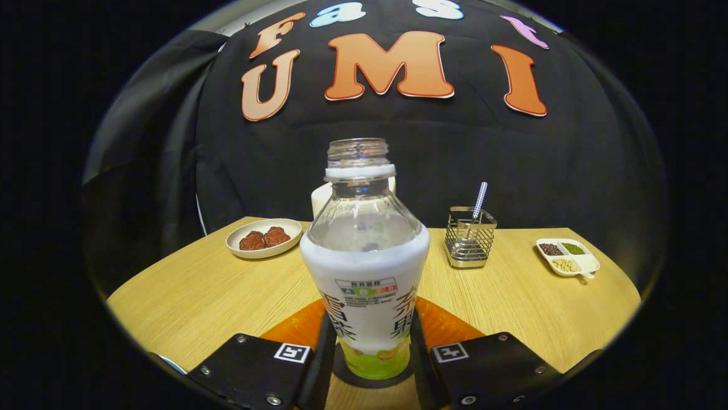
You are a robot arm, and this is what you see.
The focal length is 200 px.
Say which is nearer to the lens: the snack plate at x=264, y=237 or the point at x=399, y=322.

the point at x=399, y=322

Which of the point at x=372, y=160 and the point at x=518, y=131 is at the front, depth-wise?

the point at x=372, y=160

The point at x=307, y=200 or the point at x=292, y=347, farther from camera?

the point at x=307, y=200

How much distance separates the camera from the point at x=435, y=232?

approximately 41.7 cm

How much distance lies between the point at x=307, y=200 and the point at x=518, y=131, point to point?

approximately 63.8 cm

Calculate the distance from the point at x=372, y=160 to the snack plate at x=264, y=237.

approximately 43.8 cm

